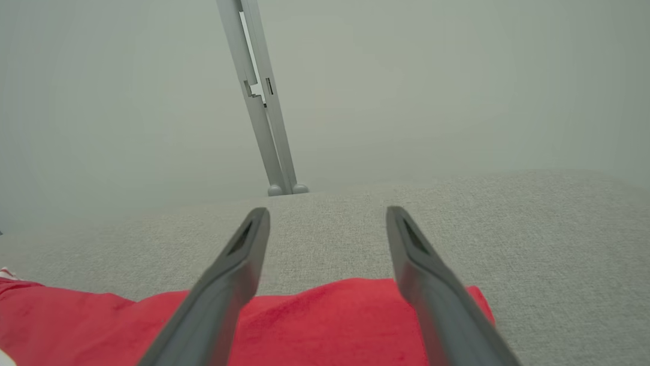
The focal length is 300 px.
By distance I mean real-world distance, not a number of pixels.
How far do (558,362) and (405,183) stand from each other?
0.936ft

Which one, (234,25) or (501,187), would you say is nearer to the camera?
(501,187)

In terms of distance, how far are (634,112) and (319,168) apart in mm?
711

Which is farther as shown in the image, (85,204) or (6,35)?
(85,204)

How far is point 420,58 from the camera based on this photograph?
0.621 meters

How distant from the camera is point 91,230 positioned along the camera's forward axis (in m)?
0.451

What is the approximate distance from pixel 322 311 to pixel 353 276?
6.3cm

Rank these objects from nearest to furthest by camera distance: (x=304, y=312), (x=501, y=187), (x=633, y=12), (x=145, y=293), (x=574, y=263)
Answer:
(x=304, y=312) → (x=574, y=263) → (x=145, y=293) → (x=501, y=187) → (x=633, y=12)

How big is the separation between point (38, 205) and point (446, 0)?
1.238 metres

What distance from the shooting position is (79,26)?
0.635 meters

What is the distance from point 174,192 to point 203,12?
0.469 metres

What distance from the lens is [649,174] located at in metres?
0.704

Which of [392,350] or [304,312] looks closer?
[392,350]

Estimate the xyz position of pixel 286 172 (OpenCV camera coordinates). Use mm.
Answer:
(-101, -26, 772)

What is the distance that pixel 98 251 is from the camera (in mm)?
375

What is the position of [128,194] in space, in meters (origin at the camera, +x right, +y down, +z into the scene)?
(-0.569, 0.033, 0.834)

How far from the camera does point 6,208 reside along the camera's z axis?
884 mm

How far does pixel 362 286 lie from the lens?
0.229 metres

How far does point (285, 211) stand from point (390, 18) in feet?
1.462

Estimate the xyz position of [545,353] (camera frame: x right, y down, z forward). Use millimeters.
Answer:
(147, 113, 193)

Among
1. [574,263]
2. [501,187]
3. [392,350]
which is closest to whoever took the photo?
[392,350]

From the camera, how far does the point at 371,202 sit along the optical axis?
395 millimetres

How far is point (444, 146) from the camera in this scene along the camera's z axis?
2.313 ft
